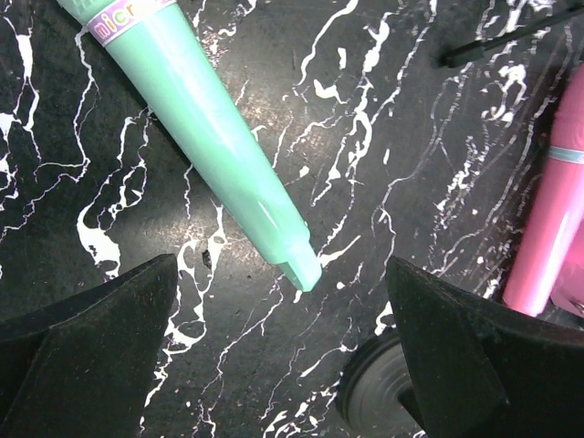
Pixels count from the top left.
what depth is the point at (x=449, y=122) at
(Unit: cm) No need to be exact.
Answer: It's roughly 25 centimeters from the lens.
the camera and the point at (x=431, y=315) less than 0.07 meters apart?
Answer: nope
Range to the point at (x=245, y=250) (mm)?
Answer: I'd say 221 millimeters.
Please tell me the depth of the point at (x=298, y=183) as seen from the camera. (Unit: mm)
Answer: It's about 219 millimeters away.
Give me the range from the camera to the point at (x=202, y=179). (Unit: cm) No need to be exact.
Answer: The depth is 20 centimeters.
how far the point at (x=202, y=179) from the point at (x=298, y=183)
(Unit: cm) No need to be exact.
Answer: I'd say 6 centimeters.
